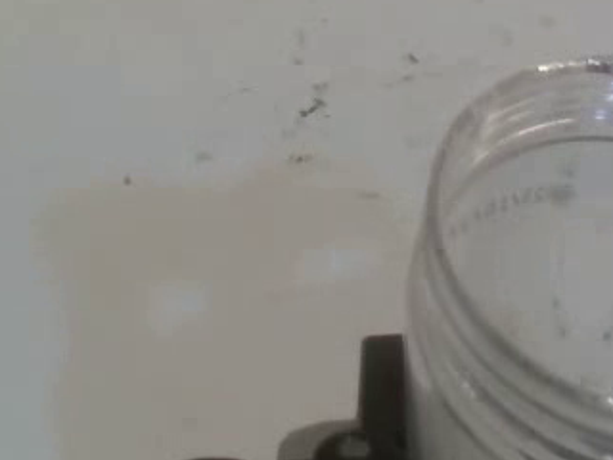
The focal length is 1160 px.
How far is the surface at (401, 45) from the surface at (353, 56)?
Options: 0.4 inches | 0.2 inches | 0.8 inches
0.8 inches
Need depth of the surface at (225, 39) from the camera.
Options: 10.9 inches | 33.4 inches | 58.6 inches | 19.1 inches
19.1 inches
More than 10 inches between the camera and the surface at (378, 294)?
Options: Yes | No
Yes
So how far away from us is the surface at (345, 79) in this picture?
Options: 9.1 inches | 18.4 inches | 37.2 inches | 4.5 inches
18.4 inches
